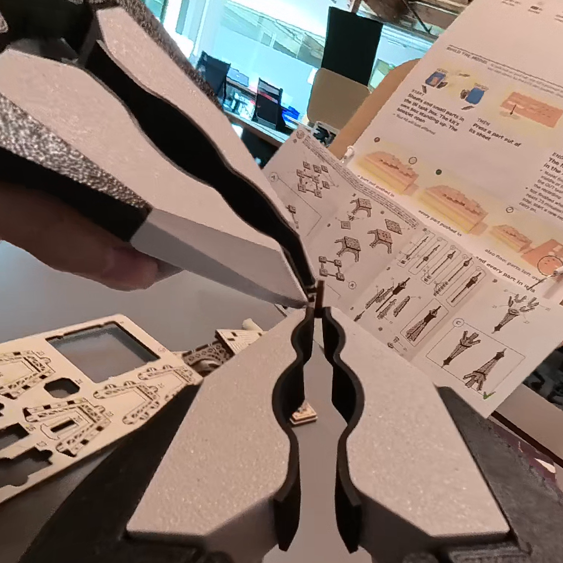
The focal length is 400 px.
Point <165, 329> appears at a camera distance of 12.5 in.
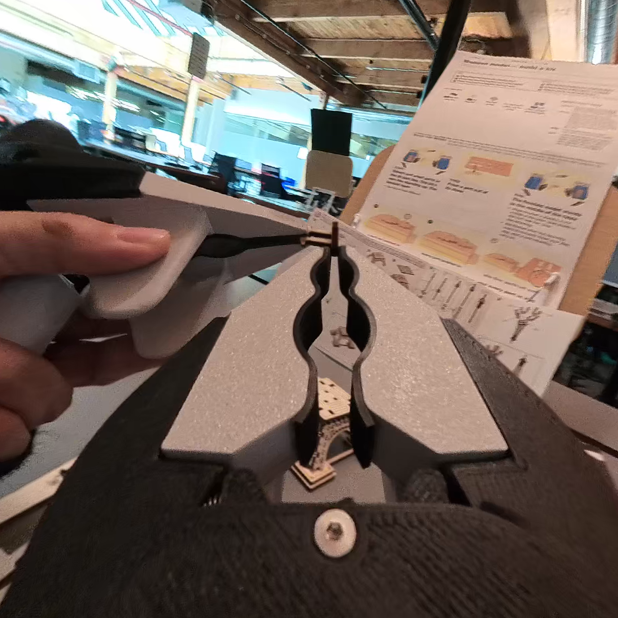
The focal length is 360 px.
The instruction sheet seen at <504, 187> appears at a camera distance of 17.7 in.
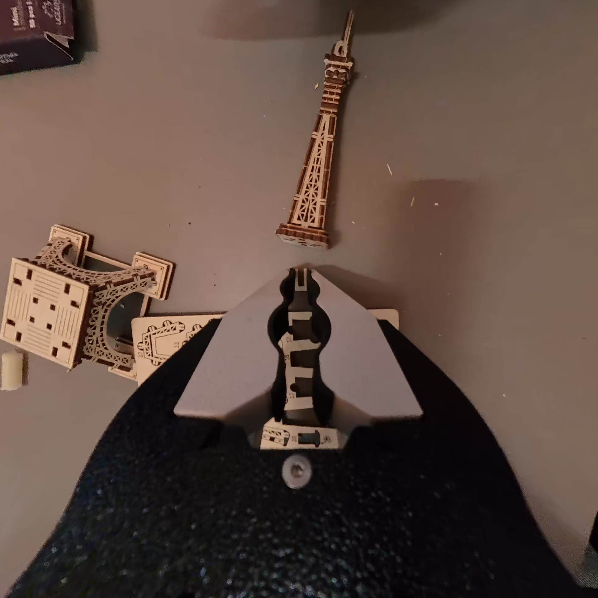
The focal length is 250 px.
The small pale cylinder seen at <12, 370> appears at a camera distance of 6.9 in.
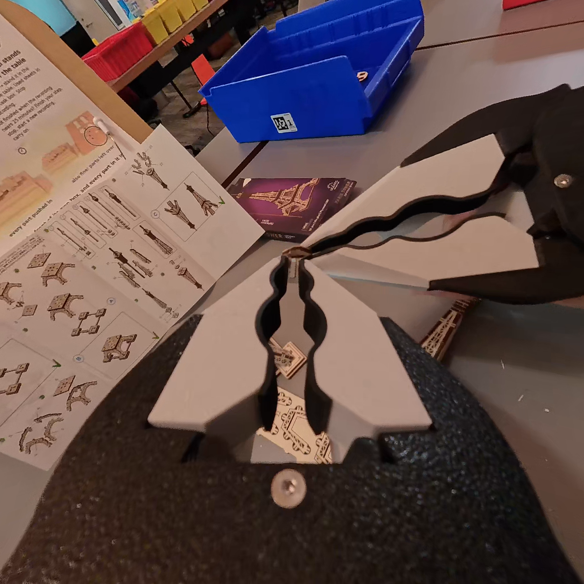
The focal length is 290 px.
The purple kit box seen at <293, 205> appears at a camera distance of 13.9 in.
